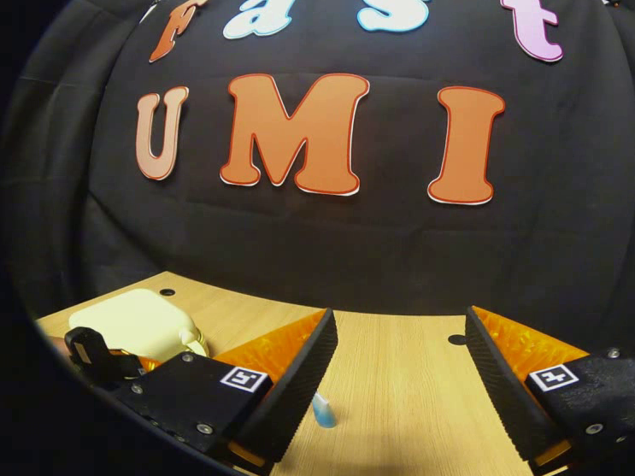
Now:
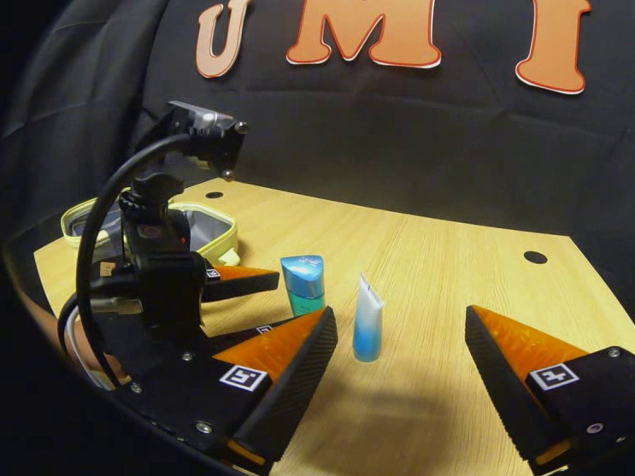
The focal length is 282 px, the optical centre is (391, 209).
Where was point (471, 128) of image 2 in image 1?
[390, 243]
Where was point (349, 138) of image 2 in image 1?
[282, 253]
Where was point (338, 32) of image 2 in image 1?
[265, 155]
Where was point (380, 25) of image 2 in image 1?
[304, 150]
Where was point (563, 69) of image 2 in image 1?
[472, 182]
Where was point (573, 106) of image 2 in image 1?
[483, 213]
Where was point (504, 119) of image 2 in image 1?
[420, 232]
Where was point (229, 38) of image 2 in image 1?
[166, 140]
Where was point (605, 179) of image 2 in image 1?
[521, 268]
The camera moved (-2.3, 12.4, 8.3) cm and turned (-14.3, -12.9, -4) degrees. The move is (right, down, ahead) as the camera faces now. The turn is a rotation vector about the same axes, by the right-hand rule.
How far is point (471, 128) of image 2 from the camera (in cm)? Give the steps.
Match in image 1: (390, 243)
Lens distortion: too large to triangulate
Depth by eye ≈ 55.8 cm
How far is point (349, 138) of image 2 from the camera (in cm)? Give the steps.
Match in image 1: (282, 253)
Lens distortion: too large to triangulate
Depth by eye ≈ 63.2 cm
